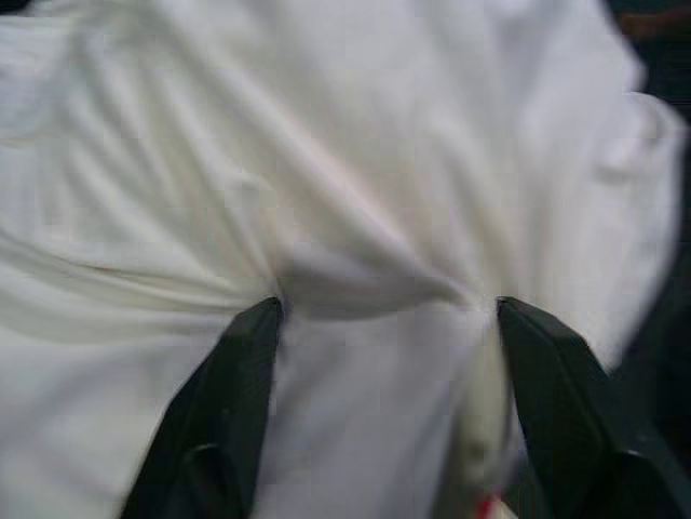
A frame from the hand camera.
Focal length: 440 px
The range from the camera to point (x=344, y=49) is 9.3 centimetres.
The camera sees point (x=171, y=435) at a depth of 6.7 centimetres.
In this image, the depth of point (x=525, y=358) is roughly 9.0 centimetres.
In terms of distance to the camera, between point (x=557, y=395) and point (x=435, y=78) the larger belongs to point (x=435, y=78).
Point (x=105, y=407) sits 10.3 centimetres from the camera.
